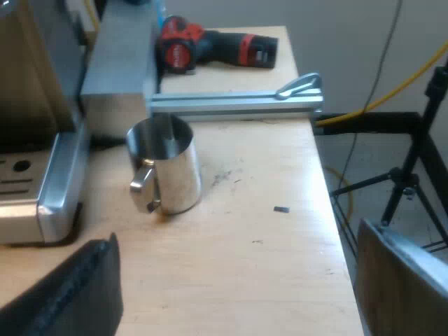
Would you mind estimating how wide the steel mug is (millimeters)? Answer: 70 mm
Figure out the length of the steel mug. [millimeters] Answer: 112 mm
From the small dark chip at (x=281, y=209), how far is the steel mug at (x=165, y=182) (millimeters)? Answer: 139 mm
